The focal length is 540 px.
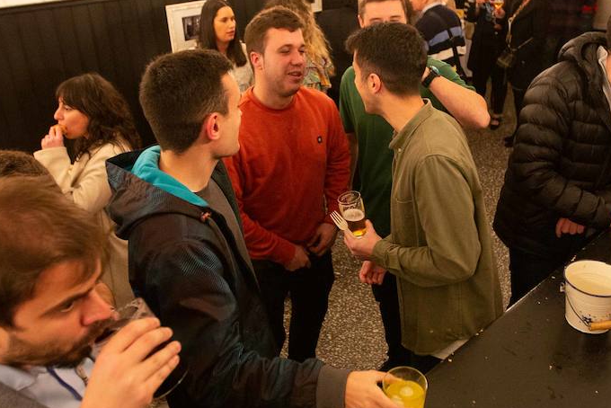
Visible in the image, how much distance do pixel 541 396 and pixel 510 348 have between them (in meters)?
0.16

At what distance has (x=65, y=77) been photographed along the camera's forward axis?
4089mm

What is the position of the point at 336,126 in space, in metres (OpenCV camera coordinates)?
(0.15, -0.35, 2.34)

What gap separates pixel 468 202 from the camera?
1.53 metres

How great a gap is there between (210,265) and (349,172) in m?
1.27

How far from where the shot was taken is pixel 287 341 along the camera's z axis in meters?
3.00

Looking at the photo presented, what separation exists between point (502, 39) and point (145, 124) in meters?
3.82

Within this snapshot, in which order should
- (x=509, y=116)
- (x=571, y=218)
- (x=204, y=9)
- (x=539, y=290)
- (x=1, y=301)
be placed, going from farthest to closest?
(x=509, y=116)
(x=204, y=9)
(x=571, y=218)
(x=539, y=290)
(x=1, y=301)

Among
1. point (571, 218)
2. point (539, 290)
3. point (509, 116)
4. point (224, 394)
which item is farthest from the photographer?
point (509, 116)

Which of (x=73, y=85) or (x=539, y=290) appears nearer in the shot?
(x=539, y=290)

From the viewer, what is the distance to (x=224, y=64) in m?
1.51

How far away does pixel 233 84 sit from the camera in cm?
152

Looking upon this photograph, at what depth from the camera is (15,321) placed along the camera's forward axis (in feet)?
3.01

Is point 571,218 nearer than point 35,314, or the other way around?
point 35,314

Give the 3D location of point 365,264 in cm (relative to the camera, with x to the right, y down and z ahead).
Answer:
(23, 22, 200)

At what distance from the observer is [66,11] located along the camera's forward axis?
12.9ft

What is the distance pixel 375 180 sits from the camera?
92.7 inches

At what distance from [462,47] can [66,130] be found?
11.7 ft

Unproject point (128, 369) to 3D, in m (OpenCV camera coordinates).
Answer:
(-0.28, 0.27, 0.94)

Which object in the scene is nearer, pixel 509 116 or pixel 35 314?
pixel 35 314

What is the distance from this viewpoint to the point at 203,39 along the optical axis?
3947mm

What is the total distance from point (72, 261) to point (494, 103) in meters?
5.69

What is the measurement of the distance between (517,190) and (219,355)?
57.1 inches
